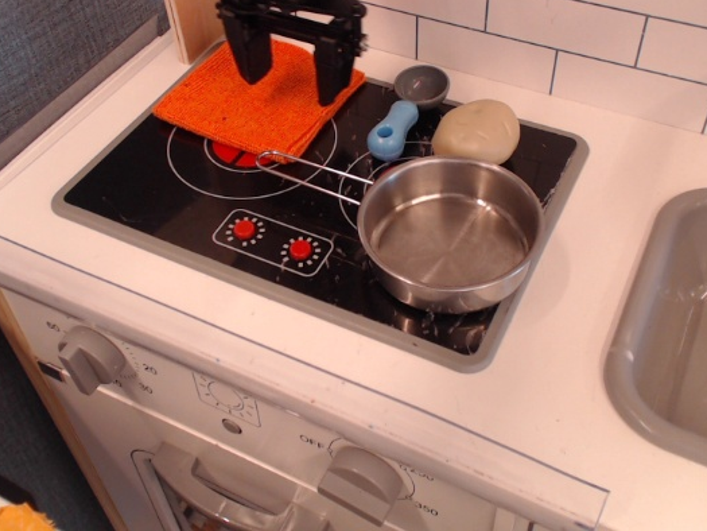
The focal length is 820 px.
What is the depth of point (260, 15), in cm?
49.2
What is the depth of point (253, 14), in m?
0.493
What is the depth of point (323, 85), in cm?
49.1
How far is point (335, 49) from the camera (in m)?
0.469
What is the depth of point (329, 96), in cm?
49.5
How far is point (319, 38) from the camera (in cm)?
47.3
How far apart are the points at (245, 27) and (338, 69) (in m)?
0.066
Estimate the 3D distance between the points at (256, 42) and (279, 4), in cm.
5.1
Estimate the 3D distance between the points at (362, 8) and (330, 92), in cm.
5.6
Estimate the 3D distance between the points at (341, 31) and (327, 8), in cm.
1.5
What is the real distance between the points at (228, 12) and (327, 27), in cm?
6.2
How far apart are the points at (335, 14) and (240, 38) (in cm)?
7.1
